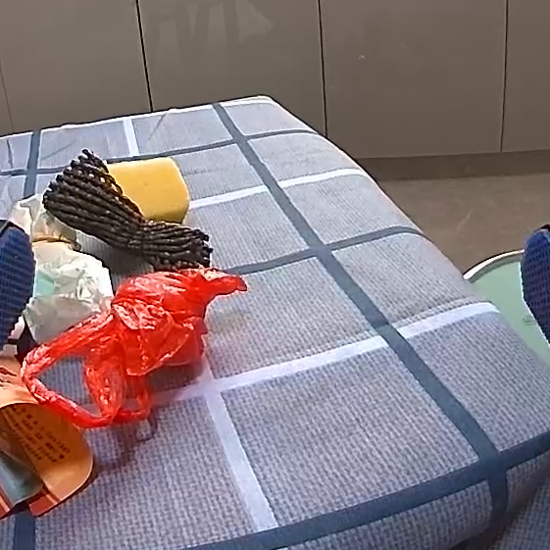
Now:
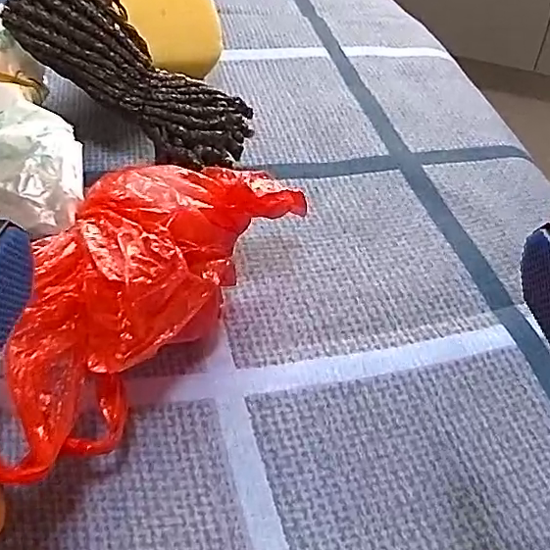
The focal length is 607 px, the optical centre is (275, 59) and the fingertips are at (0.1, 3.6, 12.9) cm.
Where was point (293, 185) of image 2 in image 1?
[236, 274]
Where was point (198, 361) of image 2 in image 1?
[193, 378]
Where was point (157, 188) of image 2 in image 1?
[152, 283]
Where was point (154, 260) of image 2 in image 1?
[154, 317]
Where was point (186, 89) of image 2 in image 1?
[166, 230]
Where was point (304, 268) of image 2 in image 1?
[253, 323]
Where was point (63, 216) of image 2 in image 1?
[103, 305]
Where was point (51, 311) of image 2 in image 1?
[104, 348]
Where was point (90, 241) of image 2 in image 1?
[120, 313]
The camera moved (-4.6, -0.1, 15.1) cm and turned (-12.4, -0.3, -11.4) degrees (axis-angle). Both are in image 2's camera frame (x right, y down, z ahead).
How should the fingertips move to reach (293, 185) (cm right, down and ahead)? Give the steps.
In image 1: (236, 274)
Lens distortion: too large to triangulate
Estimated depth ≈ 26.2 cm
Right of the camera = (x − centre x) × depth ÷ focal length = (293 − 275) × 26.2 ÷ 607 = 0.8 cm
Down from the camera = (y − centre y) × depth ÷ focal length = (185 − 59) × 26.2 ÷ 607 = 5.4 cm
From the fingertips = (right, down, depth) − fingertips = (0.8, 5.4, 26.2) − (0.1, 3.6, 12.9) = (0.7, 1.8, 13.3) cm
Between the fingers? no
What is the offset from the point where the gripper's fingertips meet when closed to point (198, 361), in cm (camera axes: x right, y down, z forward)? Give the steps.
In image 1: (193, 378)
Lens distortion: too large to triangulate
Estimated depth ≈ 17.5 cm
Right of the camera ≈ -2.4 cm
Down from the camera ≈ 9.6 cm
From the fingertips = (right, down, depth) − fingertips = (-2.4, 9.6, 17.5) − (0.1, 3.6, 12.9) = (-2.5, 6.0, 4.6) cm
Between the fingers? no
